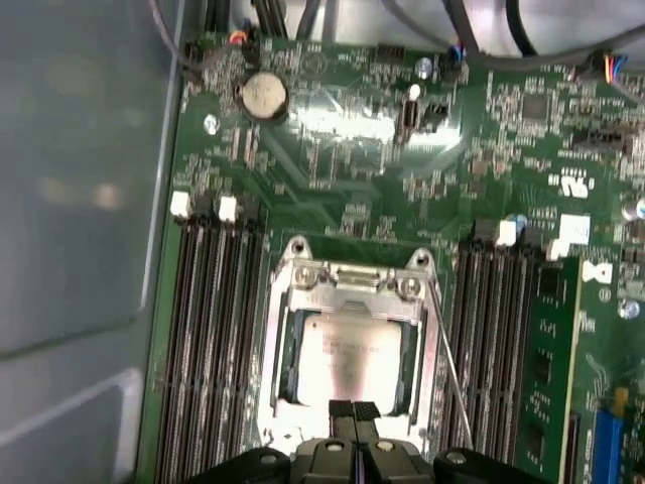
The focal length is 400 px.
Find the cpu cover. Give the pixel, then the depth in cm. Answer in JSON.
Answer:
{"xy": [284, 364], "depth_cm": 17.8}

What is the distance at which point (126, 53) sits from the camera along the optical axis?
0.144 meters

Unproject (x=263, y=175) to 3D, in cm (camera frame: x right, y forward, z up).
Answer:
(-2.7, 18.3, 3.3)

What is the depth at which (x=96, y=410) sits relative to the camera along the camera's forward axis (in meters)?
0.154

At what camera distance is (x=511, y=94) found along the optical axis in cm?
18.0

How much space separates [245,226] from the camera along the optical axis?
0.564 ft

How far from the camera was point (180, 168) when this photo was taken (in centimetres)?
18.5

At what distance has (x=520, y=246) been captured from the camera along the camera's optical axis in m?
0.165

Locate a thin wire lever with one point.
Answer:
(449, 356)

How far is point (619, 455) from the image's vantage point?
162 millimetres

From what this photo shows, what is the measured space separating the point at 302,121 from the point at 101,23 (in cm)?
8.5

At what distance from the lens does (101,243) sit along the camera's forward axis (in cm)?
14.1

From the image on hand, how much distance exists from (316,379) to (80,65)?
143mm

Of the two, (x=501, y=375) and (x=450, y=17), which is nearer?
(x=450, y=17)

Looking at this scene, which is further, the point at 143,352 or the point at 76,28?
the point at 143,352

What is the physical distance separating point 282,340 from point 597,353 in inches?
5.50

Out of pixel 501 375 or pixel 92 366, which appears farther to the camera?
pixel 501 375

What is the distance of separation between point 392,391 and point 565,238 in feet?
0.338

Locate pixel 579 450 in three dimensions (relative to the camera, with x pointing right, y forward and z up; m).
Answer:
(0.113, 0.173, -0.089)

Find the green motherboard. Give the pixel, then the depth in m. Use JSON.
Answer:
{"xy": [333, 132], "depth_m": 0.182}
